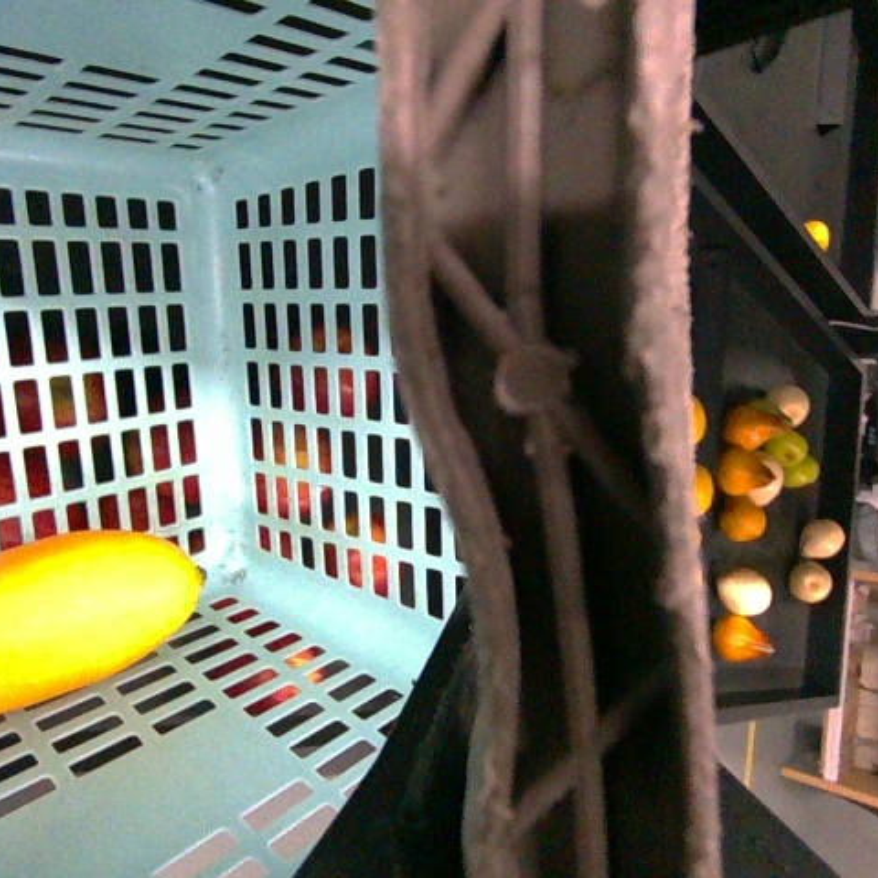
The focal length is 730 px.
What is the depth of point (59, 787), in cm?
23.8
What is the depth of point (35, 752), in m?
0.252
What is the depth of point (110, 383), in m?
0.308
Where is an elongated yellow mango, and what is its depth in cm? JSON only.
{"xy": [22, 626], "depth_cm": 25.6}
